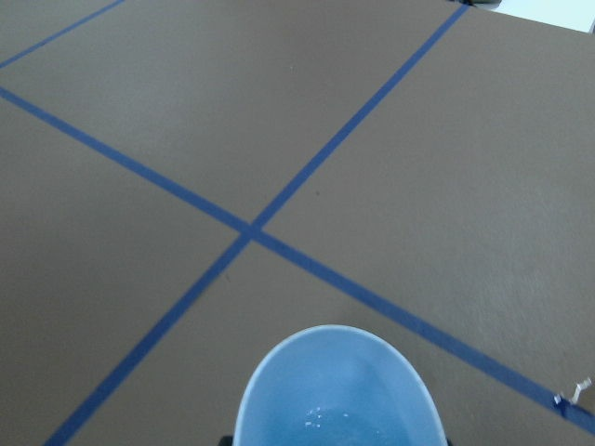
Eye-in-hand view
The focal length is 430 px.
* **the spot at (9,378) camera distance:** 0.25 meters
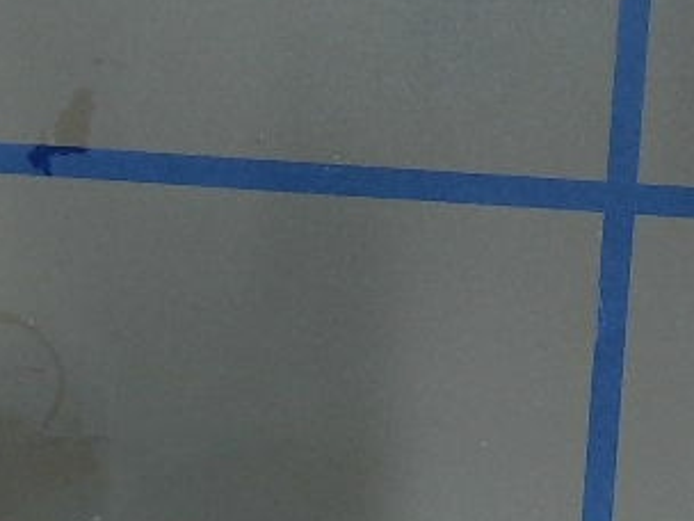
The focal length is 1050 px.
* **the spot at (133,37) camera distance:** 0.36 meters
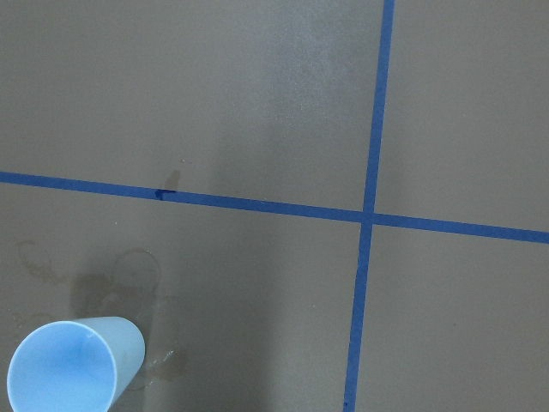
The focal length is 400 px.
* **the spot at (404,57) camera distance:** 0.36 meters
